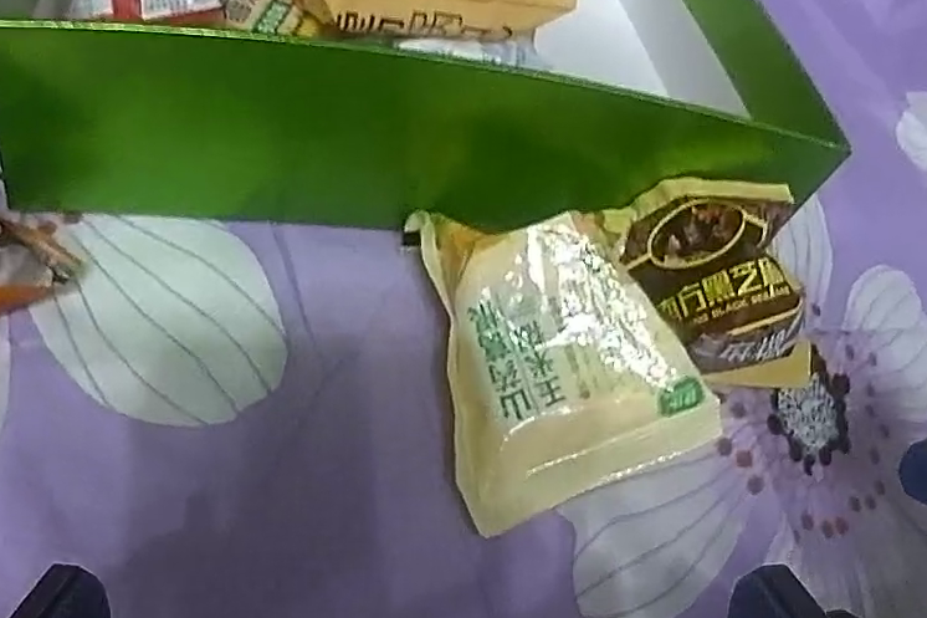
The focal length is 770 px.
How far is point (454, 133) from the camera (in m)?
0.20
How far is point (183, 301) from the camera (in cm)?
20.8
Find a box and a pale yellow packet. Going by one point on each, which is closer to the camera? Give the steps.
Box: at (674, 76), depth ~ 32.8 cm
Pale yellow packet: at (577, 391), depth ~ 20.0 cm
Compare the depths: 20.0 < 32.8
Answer: pale yellow packet
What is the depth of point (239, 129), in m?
0.19
